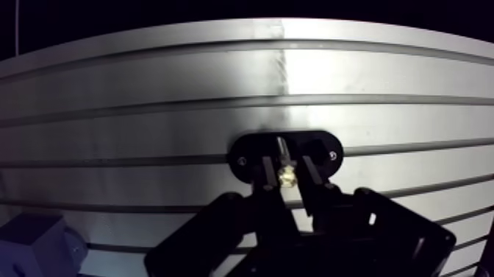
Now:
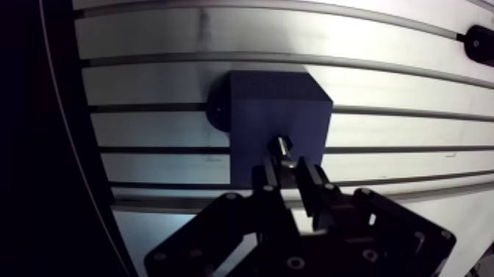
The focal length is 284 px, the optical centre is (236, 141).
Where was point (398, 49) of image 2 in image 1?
[131, 190]
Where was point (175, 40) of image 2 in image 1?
out of view
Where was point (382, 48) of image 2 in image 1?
[115, 192]
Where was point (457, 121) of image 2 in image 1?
hidden
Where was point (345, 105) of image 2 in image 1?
[106, 243]
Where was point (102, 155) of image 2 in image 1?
out of view
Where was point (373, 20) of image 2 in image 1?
[99, 167]
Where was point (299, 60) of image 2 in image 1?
[60, 205]
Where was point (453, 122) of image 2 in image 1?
hidden
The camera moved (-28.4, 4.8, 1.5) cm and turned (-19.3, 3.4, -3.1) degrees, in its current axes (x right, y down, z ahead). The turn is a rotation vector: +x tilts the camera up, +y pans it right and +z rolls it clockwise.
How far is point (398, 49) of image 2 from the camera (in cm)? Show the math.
Same point in image 1: (131, 190)
Lens distortion: too large to triangulate
Depth ≈ 24.3 cm
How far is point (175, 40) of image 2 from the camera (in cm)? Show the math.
Same point in image 1: out of view, so can't triangulate
Depth ≈ 23.7 cm
